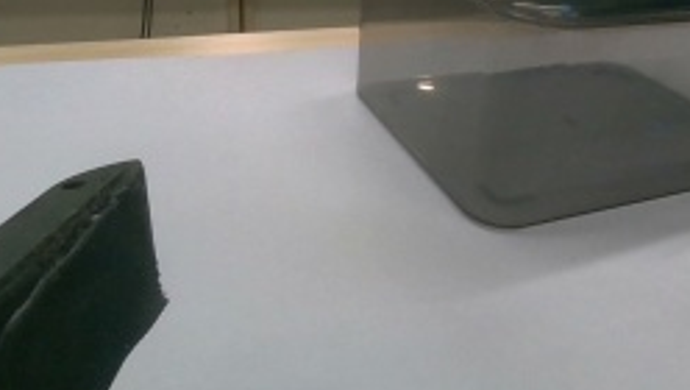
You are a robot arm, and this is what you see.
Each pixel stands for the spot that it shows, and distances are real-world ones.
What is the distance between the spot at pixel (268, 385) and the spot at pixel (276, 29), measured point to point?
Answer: 59.0 in
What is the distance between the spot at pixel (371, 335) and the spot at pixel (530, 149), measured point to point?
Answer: 3.9 in
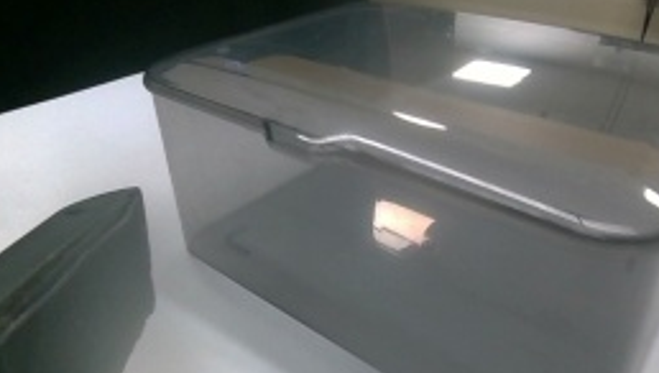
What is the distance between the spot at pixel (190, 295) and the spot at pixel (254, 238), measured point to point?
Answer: 2.0 in
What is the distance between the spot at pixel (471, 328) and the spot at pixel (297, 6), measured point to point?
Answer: 55.6 in
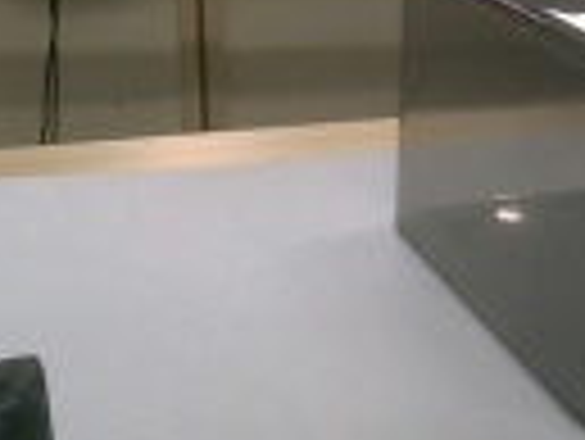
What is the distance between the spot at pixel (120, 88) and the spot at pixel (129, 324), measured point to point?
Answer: 49.8 in
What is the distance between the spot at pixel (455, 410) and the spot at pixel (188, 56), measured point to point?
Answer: 52.6 in
